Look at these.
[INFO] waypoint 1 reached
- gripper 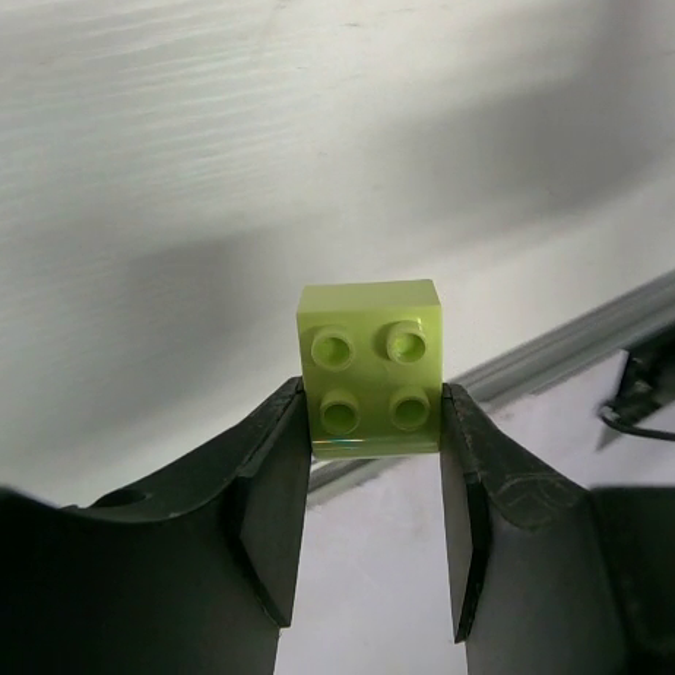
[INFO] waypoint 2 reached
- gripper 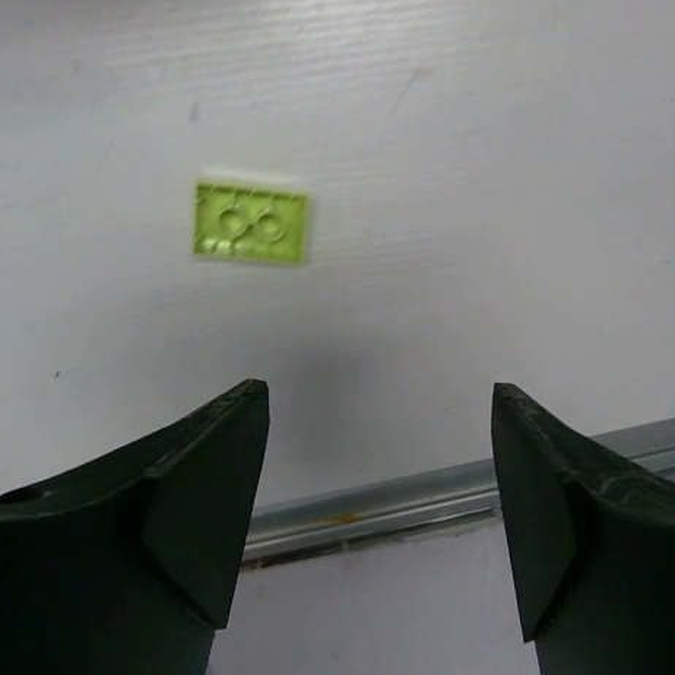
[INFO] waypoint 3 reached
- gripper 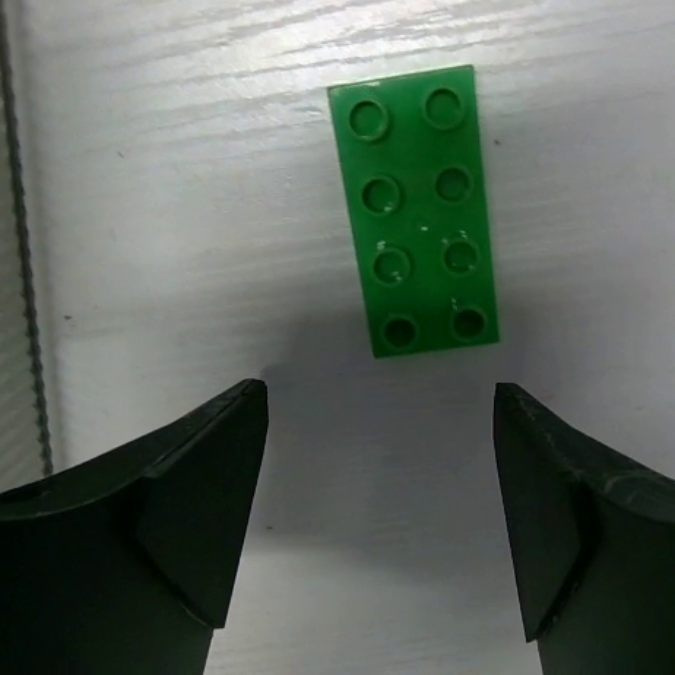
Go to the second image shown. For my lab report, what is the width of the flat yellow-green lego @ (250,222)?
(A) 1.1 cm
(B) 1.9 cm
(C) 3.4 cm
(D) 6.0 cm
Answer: (C) 3.4 cm
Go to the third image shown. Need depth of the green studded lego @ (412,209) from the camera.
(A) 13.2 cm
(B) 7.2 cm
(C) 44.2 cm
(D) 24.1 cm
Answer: (A) 13.2 cm
